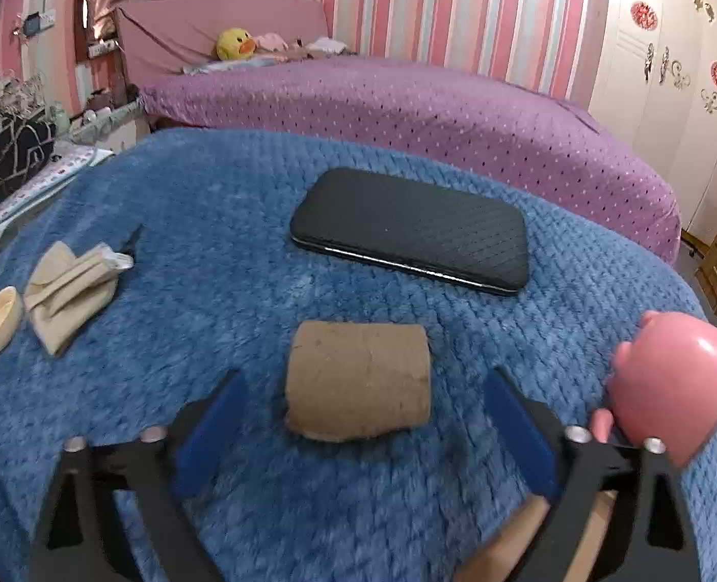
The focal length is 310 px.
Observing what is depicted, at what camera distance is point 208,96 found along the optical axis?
0.876 meters

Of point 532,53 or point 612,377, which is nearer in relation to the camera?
point 612,377

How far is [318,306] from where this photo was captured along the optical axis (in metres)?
0.165

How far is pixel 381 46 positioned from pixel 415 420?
2.939 meters

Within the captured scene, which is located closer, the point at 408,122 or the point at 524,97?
the point at 408,122

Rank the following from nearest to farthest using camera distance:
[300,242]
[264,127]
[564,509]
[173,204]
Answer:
[564,509]
[300,242]
[173,204]
[264,127]

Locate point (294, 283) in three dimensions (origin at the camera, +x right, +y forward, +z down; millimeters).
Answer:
(-36, 175, -4)

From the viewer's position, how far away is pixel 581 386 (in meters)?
0.131

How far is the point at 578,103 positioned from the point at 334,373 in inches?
98.90

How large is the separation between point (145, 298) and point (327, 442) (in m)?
0.136

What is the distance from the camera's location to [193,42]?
1123 millimetres

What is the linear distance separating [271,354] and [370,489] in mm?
76

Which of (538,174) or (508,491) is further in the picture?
(538,174)

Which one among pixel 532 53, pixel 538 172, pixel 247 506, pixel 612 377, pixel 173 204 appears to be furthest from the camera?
pixel 532 53

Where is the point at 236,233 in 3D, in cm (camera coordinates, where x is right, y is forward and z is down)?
(-8.3, 20.0, -3.9)

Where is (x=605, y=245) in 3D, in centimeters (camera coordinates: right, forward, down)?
(20.9, 20.3, -3.6)

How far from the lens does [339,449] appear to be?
0.114 meters

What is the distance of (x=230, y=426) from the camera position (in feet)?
0.296

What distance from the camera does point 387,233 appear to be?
0.613 ft

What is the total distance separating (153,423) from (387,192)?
196mm

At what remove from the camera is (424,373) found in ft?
0.368

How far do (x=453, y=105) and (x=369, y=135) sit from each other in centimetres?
24.5

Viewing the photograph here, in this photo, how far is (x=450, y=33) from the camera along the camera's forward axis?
71.31 inches
